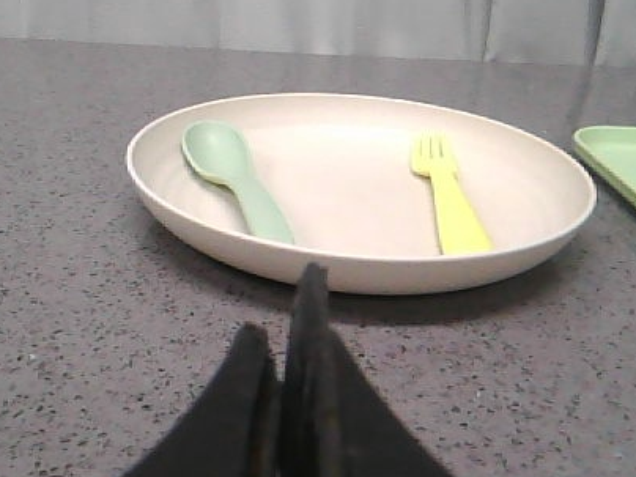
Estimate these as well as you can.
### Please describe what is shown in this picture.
A dark gripper is positioned in front of a shallow, pale round dish holding two pastel-coloured utensils on a speckled grey surface, with part of a green object at the right edge.

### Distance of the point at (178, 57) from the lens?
Somewhere near 27.4 inches.

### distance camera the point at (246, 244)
11.5 inches or so.

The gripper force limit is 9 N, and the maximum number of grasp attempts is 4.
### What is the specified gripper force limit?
9 N

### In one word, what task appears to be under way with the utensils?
Sorting

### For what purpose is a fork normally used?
A fork is normally used for picking up and eating food.

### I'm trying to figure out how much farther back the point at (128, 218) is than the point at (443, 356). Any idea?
3.7 inches farther.

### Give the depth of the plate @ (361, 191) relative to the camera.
Its depth is about 16.7 inches.

